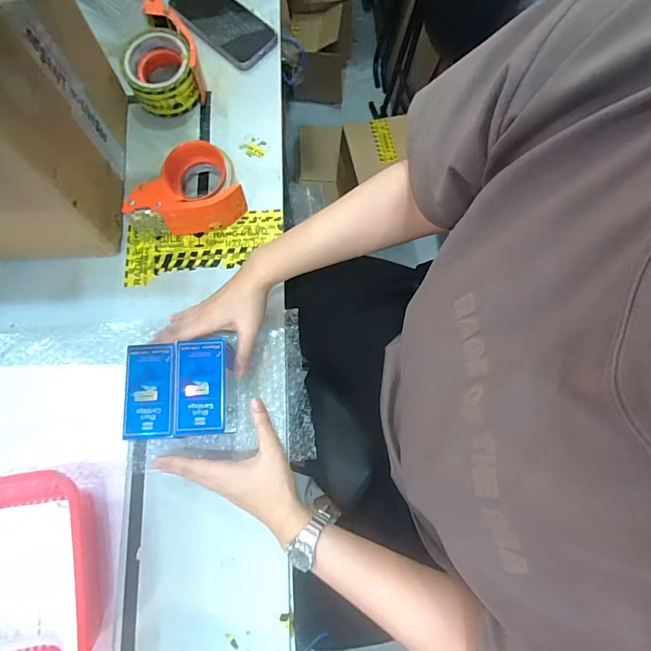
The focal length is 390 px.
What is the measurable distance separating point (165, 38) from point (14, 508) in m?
0.64

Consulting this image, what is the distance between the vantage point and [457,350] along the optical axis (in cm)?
24.5

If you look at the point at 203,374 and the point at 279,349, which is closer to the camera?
the point at 203,374

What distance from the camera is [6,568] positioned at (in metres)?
0.43

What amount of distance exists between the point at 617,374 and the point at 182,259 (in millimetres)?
503

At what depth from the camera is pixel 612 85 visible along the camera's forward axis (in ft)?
0.57

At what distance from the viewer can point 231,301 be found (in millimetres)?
450

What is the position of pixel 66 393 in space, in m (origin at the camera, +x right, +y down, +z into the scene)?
(-0.326, 0.087, 0.487)

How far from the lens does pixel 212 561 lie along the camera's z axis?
43.9 cm

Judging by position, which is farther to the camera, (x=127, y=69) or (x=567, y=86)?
(x=127, y=69)

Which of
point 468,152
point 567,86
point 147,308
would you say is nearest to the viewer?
point 567,86

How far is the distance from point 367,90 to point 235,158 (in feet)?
3.74

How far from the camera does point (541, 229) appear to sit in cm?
19.8

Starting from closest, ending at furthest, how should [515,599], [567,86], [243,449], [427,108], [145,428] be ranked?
[567,86], [515,599], [427,108], [145,428], [243,449]

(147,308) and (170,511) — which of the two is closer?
(170,511)

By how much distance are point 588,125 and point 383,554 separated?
0.36 meters

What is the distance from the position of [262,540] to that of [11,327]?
1.380ft

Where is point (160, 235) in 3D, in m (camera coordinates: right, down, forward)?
(-0.226, -0.122, 0.542)

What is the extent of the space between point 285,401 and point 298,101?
4.298ft

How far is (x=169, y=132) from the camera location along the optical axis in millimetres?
582

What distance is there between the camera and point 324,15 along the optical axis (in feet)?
4.27

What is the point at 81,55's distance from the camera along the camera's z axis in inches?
18.57

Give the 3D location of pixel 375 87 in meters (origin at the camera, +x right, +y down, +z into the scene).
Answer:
(0.184, -0.867, 1.498)
